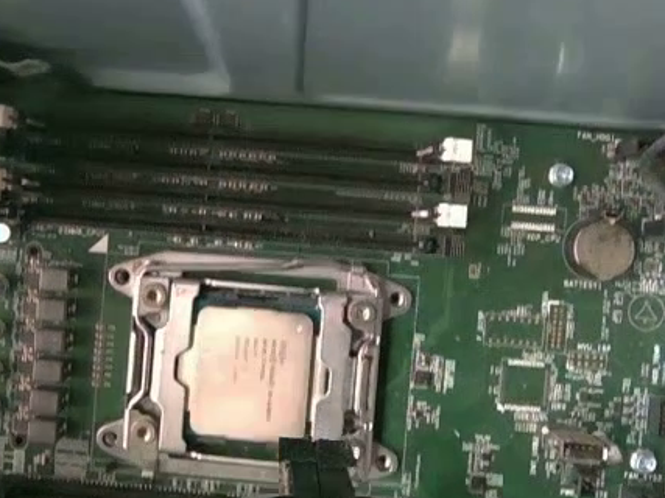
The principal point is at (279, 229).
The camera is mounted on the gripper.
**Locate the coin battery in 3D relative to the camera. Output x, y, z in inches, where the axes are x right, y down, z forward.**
(4.2, 0.2, 8.1)

